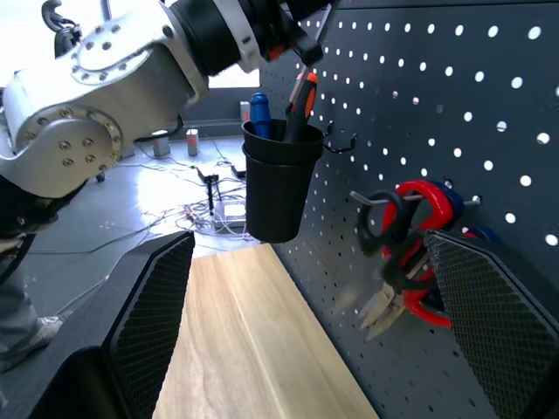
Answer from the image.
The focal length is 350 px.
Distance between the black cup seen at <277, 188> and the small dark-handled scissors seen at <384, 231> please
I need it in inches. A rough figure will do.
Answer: 5 in
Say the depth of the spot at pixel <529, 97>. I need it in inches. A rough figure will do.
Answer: 7 in
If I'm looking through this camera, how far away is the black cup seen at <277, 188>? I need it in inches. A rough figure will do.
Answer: 13 in
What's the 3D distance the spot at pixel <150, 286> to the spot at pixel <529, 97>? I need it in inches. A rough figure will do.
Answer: 8 in
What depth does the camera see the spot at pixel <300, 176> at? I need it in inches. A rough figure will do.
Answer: 13 in
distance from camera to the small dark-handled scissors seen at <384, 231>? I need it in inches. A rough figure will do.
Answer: 9 in
